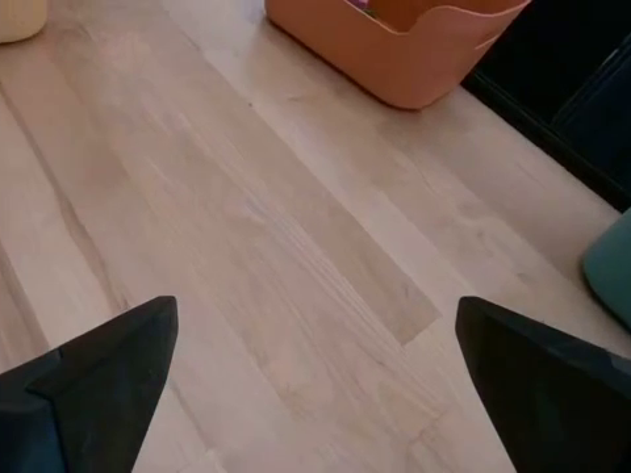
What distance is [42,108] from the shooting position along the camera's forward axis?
0.32m

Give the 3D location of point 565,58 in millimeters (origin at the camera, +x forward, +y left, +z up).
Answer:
(1186, -660, 474)

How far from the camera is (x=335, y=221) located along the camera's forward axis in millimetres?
347

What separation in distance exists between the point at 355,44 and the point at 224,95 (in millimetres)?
152

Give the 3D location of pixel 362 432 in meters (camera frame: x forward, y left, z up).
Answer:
(0.249, -0.026, -0.114)

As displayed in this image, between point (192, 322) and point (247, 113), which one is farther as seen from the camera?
point (247, 113)

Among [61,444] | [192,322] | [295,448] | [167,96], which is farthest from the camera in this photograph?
[167,96]

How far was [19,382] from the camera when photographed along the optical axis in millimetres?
59

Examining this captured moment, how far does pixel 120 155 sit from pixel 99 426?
29.3 cm

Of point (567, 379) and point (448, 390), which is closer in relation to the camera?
point (567, 379)

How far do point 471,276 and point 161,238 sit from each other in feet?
0.80

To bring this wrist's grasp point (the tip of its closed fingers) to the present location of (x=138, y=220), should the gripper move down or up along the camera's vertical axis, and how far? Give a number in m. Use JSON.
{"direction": "up", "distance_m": 0.031}

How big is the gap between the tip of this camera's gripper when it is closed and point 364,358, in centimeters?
18.3

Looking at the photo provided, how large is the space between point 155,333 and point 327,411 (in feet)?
0.61

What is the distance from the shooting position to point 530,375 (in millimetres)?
83

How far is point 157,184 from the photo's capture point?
0.31m

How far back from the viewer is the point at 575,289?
0.39 meters

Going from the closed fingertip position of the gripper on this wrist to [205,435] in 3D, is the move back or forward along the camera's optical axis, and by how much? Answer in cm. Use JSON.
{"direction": "forward", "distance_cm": 11.1}

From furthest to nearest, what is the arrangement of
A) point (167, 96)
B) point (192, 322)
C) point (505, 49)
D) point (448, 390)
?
point (505, 49) → point (167, 96) → point (448, 390) → point (192, 322)

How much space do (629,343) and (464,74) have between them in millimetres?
308

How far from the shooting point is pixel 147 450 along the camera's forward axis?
0.21 m

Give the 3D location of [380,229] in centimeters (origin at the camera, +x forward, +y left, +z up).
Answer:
(35.7, -5.2, 0.6)

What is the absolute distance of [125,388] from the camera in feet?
0.25

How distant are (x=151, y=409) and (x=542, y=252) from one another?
15.57 inches

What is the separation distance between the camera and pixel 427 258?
1.162 feet

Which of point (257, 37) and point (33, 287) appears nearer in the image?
point (33, 287)

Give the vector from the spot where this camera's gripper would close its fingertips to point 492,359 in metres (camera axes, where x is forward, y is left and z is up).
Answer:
(-0.015, -0.037, -0.007)
